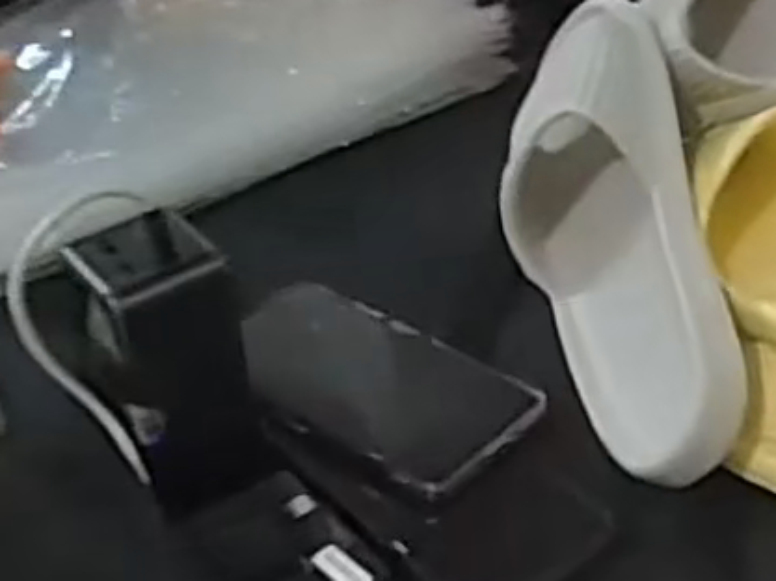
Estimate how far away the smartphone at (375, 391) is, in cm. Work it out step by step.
Opposite edges: (241, 321), (503, 451)
True size across the view ≈ 13.5 cm
Apparent size = sqrt((503 - 241)^2 + (451 - 321)^2) = 292 px
Focal length ≈ 1190 px
Depth = focal length * true size / apparent size = 1190 * 13.5 / 292 = 55.0 cm
